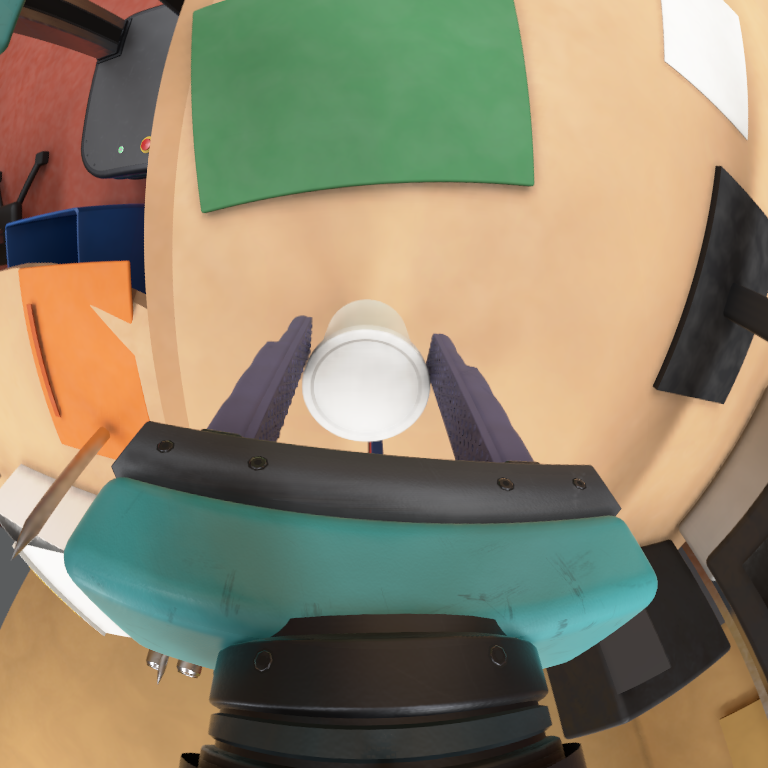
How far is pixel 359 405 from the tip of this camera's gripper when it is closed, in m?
0.04

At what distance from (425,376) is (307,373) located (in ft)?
0.22

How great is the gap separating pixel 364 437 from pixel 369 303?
0.10 meters

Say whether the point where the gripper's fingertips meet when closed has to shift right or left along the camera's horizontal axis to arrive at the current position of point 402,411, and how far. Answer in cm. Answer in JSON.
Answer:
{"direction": "right", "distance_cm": 1.9}

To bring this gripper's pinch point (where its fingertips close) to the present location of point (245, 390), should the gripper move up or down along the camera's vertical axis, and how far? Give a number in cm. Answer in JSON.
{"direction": "down", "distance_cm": 2.8}

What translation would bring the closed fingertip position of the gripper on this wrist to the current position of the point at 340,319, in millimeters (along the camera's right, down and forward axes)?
(-21, -17, 14)

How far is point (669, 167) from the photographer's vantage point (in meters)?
0.25

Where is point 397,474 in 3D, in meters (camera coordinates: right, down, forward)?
(0.003, 0.021, 0.075)

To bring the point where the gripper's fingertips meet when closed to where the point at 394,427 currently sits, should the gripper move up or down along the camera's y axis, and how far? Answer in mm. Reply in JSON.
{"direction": "down", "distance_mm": 52}

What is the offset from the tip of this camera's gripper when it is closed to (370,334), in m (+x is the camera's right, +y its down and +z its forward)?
(0.001, 0.000, -0.031)

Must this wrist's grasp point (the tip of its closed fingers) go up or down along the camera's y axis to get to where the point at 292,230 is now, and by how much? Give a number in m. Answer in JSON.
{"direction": "up", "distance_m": 0.123}

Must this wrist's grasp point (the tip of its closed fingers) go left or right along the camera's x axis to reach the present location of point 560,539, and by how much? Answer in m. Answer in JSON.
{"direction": "right", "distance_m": 0.046}

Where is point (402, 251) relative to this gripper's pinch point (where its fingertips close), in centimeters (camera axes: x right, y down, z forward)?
(2.6, -10.4, 10.6)

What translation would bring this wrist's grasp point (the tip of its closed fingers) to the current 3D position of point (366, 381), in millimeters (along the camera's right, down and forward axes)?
(-2, 24, -15)

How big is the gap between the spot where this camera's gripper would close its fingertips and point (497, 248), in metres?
0.20

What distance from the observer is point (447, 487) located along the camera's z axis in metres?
0.07

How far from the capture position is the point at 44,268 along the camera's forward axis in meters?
0.31

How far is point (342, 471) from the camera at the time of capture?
0.07 metres

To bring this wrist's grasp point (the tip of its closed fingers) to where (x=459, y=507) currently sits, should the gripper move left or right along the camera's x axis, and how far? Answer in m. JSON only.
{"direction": "right", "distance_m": 0.024}

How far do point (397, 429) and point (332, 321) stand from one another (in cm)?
9.1
